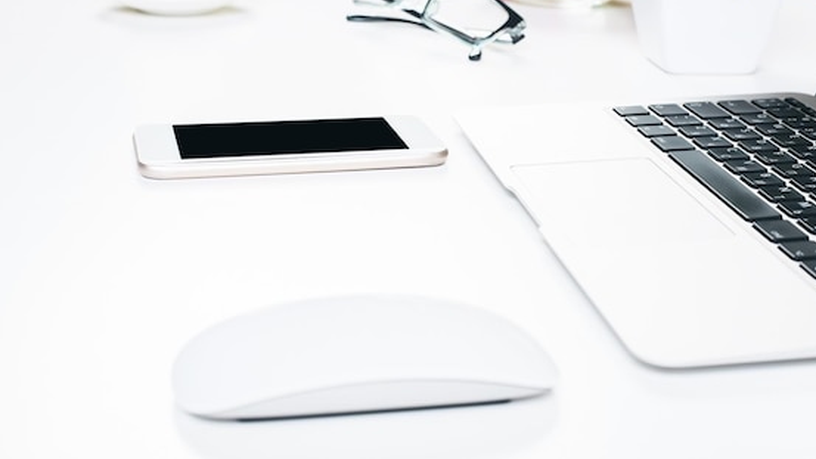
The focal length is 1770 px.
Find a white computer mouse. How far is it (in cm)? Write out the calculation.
Position in the image: (359, 360)
Edge pixels: (173, 369), (542, 351)
Size in the image = √((542 − 173)² + (369 − 351)²) = 369 px
True size ≈ 12.2 cm
Depth = focal length × true size ÷ size in the image = 1770 × 12.2 ÷ 369 = 58.5 cm
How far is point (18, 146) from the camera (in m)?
0.794
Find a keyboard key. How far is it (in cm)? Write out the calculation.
Position in the image: (725, 186)
Edge pixels: (673, 152), (773, 219)
Size in the image = √((773 − 673)² + (219 − 152)²) = 120 px
True size ≈ 5.0 cm
Depth = focal length × true size ÷ size in the image = 1770 × 5.0 ÷ 120 = 73.8 cm
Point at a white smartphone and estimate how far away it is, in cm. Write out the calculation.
Position in the image: (285, 148)
Edge pixels: (135, 151), (438, 142)
Size in the image = √((438 − 135)² + (151 − 142)²) = 303 px
True size ≈ 13.4 cm
Depth = focal length × true size ÷ size in the image = 1770 × 13.4 ÷ 303 = 78.3 cm
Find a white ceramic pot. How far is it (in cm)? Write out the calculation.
Position in the image: (704, 18)
Edge pixels: (633, 12), (773, 22)
Size in the image = √((773 − 633)² + (22 − 12)²) = 140 px
True size ≈ 7.6 cm
Depth = focal length × true size ÷ size in the image = 1770 × 7.6 ÷ 140 = 96.1 cm
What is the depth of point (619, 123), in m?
0.822
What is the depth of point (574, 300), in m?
0.662
